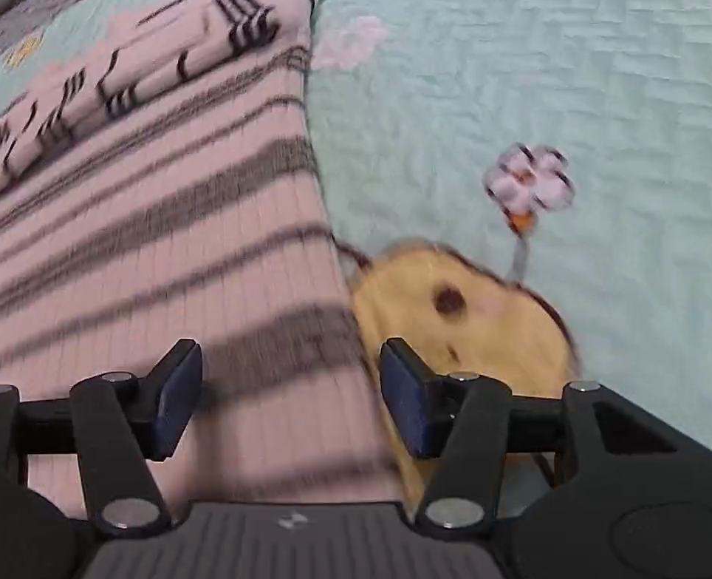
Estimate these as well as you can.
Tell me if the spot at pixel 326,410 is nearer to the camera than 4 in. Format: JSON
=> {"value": false}
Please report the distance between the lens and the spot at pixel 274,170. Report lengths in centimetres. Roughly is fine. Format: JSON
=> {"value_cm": 21}
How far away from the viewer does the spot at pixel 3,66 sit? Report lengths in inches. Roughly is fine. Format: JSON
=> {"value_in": 26}
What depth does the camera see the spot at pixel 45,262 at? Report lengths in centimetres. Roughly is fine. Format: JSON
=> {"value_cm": 24}
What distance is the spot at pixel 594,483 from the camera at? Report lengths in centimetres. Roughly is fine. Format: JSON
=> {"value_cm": 6}
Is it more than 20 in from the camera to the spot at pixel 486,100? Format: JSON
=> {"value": false}
